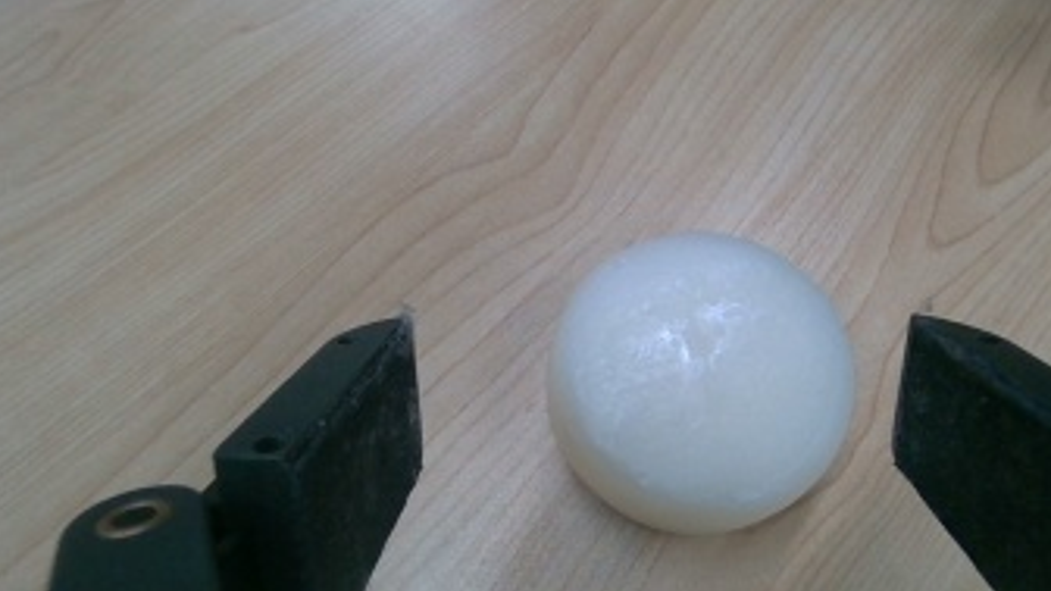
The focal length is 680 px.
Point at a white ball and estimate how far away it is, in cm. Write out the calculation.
Location: (702, 383)
Endpoints: (548, 383), (852, 383)
Span in the image = 852 - 548 = 304 px
Real span ≈ 6.2 cm
Distance = focal length * real span / span in the image = 680 * 6.2 / 304 = 13.9 cm
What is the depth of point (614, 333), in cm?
14.1
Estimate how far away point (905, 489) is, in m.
0.161
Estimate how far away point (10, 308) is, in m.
0.190
